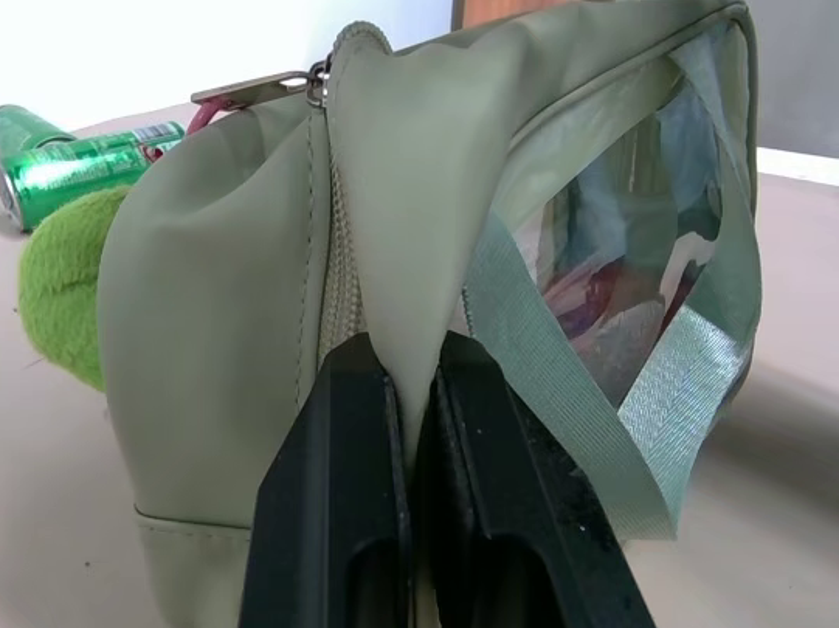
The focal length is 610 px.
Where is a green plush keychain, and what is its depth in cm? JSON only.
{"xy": [58, 265], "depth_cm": 12.7}
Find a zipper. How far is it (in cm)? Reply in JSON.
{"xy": [340, 323], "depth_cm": 10.0}
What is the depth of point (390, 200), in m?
0.086
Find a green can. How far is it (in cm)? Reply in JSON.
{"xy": [41, 180], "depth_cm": 41.6}
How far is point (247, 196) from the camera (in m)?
0.103
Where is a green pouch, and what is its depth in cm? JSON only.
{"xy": [292, 211], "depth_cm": 10.1}
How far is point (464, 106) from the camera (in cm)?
9.4
